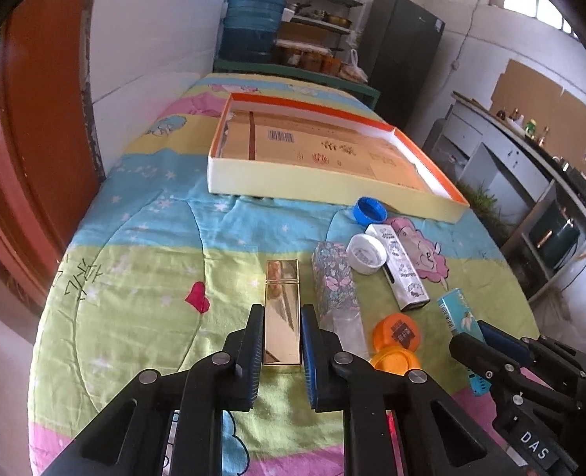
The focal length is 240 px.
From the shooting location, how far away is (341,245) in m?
0.161

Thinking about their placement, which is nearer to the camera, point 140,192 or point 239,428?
point 239,428

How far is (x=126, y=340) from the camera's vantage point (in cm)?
9.7

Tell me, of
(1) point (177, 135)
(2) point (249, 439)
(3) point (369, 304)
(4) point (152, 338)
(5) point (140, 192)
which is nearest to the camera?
(2) point (249, 439)

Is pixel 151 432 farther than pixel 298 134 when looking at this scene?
No

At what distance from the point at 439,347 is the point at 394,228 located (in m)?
0.116

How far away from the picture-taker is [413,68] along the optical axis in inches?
63.02

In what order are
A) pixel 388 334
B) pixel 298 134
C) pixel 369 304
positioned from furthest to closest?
pixel 298 134 → pixel 369 304 → pixel 388 334

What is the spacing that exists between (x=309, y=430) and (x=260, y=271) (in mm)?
99

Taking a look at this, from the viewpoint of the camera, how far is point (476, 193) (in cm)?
114.6

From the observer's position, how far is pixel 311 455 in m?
0.082

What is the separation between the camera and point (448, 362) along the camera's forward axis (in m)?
0.131

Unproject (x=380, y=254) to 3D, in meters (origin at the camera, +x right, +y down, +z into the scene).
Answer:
(0.067, 0.012, 0.177)

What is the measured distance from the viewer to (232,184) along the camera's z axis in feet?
0.612

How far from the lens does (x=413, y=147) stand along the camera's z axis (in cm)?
34.8

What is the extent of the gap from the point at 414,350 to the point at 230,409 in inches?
4.40

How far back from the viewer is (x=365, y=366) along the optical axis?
73mm

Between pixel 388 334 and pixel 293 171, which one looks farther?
pixel 293 171

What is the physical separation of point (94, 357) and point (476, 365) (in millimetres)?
216

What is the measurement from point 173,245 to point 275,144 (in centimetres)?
17.2

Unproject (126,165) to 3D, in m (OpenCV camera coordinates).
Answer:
(-0.165, -0.075, 0.192)

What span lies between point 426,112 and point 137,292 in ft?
8.598

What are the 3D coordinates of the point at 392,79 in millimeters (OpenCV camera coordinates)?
(902, -1427, 1696)
